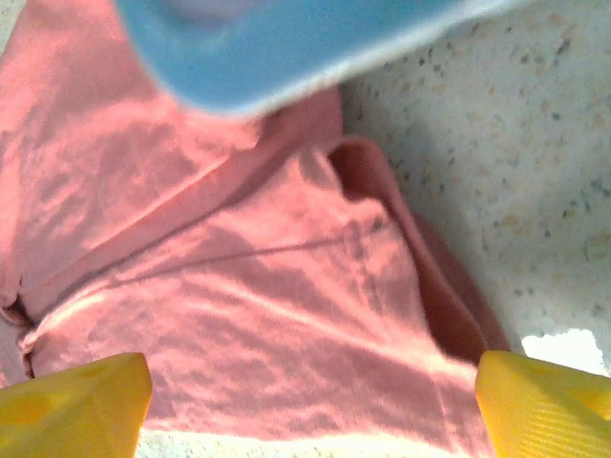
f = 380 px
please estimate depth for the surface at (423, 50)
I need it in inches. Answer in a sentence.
Relative to the camera, the surface at (423, 50) sits at a depth of 4.1in.

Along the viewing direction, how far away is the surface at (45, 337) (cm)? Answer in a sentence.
The estimated depth of the surface at (45, 337) from the camera is 34.5cm.

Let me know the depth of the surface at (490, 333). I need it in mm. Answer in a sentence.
In this image, the depth of the surface at (490, 333) is roughly 115mm.

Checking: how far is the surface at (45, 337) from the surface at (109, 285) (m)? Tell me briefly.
Straight-line distance, the surface at (45, 337) to the surface at (109, 285): 0.169m.

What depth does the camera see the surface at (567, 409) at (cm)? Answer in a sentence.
The camera sees the surface at (567, 409) at a depth of 6.3cm.

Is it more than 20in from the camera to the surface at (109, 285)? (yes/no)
no

